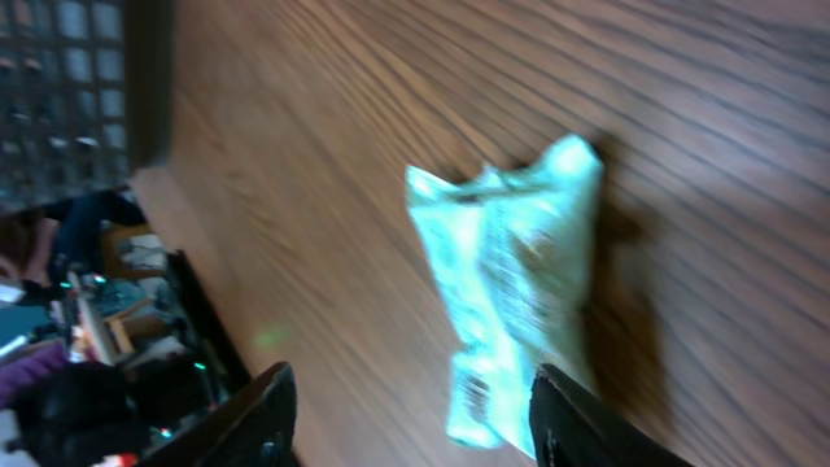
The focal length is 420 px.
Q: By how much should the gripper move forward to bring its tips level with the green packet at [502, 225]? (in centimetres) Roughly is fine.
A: 6 centimetres
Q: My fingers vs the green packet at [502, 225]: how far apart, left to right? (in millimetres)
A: right: 30 millimetres
